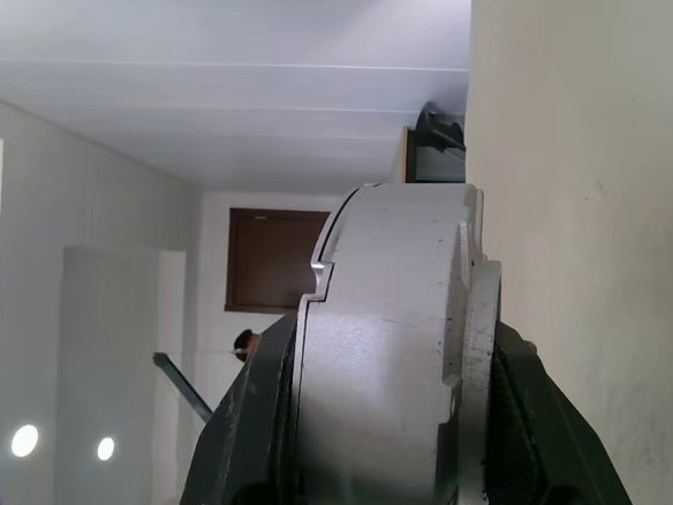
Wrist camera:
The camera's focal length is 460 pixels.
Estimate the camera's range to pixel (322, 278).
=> 0.078 m
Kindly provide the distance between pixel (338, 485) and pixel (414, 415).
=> 0.017 m
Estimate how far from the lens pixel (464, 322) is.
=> 0.075 m
